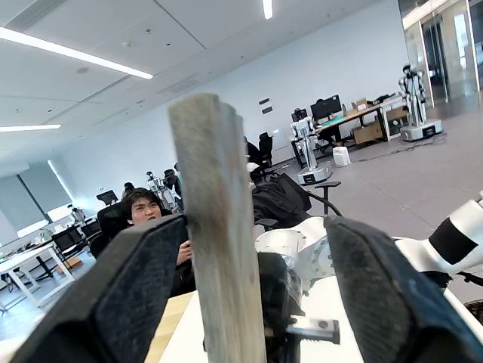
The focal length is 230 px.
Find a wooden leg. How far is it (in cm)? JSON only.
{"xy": [207, 125], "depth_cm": 8.1}
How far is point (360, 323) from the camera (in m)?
0.070
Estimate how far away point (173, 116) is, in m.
0.083
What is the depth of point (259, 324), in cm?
11.6
